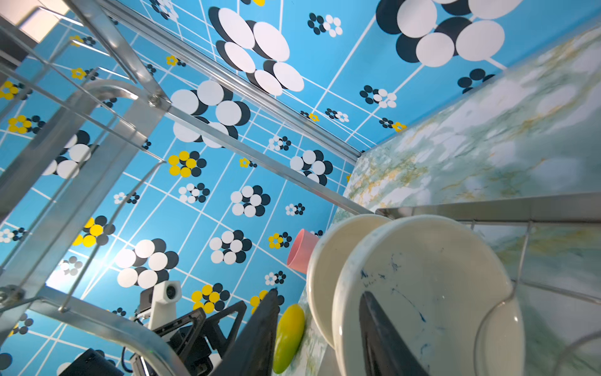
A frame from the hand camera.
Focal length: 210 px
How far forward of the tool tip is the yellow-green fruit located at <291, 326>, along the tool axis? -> 21.6cm.
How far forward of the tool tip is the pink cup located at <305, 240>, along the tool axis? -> 27.0cm.
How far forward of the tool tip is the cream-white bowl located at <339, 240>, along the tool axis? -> 8.3cm.
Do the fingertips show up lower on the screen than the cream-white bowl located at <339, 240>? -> Yes.
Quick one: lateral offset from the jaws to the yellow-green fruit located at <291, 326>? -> 4.7cm left.
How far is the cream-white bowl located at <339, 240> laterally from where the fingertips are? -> 2.3cm right.
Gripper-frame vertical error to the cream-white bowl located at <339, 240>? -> 3.7cm down.
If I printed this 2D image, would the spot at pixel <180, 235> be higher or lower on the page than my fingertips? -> Higher.
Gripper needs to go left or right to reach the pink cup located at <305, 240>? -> Left.
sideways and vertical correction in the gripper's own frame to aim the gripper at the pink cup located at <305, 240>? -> 1.5cm left; 19.7cm down.
